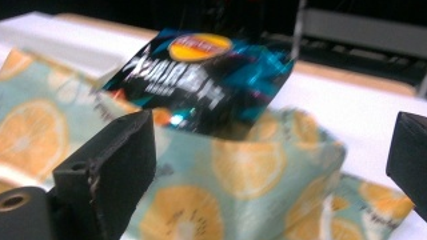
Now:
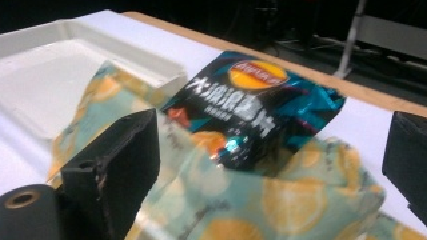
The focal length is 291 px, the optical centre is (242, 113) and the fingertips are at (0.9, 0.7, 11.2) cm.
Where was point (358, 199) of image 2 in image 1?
[318, 152]
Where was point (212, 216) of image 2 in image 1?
[156, 187]
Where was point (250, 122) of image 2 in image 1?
[196, 92]
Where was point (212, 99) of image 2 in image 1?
[153, 76]
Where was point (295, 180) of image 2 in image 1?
[250, 141]
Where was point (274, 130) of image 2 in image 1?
[224, 100]
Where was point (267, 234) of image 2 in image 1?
[223, 199]
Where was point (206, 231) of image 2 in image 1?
[150, 205]
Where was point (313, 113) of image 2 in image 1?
[263, 81]
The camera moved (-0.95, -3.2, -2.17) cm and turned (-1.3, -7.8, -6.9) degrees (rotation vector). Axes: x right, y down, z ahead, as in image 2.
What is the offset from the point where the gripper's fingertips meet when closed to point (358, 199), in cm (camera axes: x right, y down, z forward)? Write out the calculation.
Match in image 1: (318, 152)
Lens distortion: small
Corrected for the turn = (318, 152) rotated by (1.3, 7.8, 6.9) degrees = (357, 159)
Disparity in y = 159 - 199 = -40 px
Pixels from centre = 159 - 113 = 46 px
Depth = (focal length * move down - pixels from centre * move ahead) / disparity = (291 * (-3.2) - 46 * (-2.17)) / (-40) = (-931.2 - (-99.82)) / (-40) = -831.38 / (-40) = 20.8 cm
Right of the camera = (x - centre x) * depth / focal length = (358 - 242) * 20.8 / 291 = 8.3 cm
Down from the camera = (y - centre y) * depth / focal length = (199 - 113) * 20.8 / 291 = 6.1 cm
From the fingertips = (right, down, depth) - fingertips = (8.3, 6.1, 20.8) - (0.9, 0.7, 11.2) = (7.4, 5.4, 9.6) cm
Between the fingers? no
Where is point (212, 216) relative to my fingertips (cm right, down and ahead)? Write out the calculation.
Match in image 1: (156, 187)
Lens distortion: small
Corrected for the turn = (156, 187) rotated by (1.3, 7.8, 6.9) degrees = (190, 170)
Disparity in y = 170 - 216 = -46 px
Pixels from centre = 170 - 113 = 57 px
Depth = (focal length * move down - pixels from centre * move ahead) / disparity = (291 * (-3.2) - 57 * (-2.17)) / (-46) = (-931.2 - (-123.69)) / (-46) = -807.51 / (-46) = 17.6 cm
Right of the camera = (x - centre x) * depth / focal length = (212 - 242) * 17.6 / 291 = -1.8 cm
Down from the camera = (y - centre y) * depth / focal length = (216 - 113) * 17.6 / 291 = 6.2 cm
From the fingertips = (right, down, depth) - fingertips = (-1.8, 6.2, 17.6) - (0.9, 0.7, 11.2) = (-2.7, 5.5, 6.4) cm
Between the fingers? no
